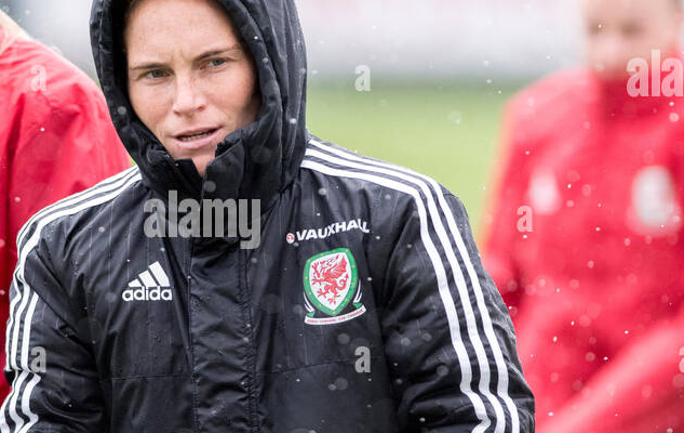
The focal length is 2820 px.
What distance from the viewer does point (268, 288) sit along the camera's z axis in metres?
3.53

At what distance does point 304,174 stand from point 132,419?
1.32ft

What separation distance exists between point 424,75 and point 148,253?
73.7 ft

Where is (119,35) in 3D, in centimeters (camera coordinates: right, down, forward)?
(-29, -23, 364)

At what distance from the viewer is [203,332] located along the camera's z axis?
3490 mm

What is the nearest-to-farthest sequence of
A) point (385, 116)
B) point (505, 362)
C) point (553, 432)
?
1. point (505, 362)
2. point (553, 432)
3. point (385, 116)

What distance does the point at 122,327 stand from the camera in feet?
11.6

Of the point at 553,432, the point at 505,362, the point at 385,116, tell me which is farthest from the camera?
the point at 385,116

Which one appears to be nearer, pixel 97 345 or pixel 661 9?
pixel 97 345

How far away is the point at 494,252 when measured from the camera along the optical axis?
6615 mm

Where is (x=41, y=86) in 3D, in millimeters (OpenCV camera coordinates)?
(-454, -197, 4253)

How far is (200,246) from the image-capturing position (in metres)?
3.57

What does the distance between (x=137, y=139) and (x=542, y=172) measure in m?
3.10

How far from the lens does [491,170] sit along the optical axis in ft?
76.2

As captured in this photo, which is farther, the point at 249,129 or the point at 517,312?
the point at 517,312

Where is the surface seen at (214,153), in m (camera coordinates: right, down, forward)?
(-0.16, -0.08, 3.53)

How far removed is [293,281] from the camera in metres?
3.54

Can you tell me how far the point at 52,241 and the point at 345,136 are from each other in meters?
21.4

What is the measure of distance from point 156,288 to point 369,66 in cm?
2168

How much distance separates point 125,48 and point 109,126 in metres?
0.70

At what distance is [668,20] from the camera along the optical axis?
21.6ft

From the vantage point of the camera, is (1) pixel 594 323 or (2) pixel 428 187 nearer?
(2) pixel 428 187

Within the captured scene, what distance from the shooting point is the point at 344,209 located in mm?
3562
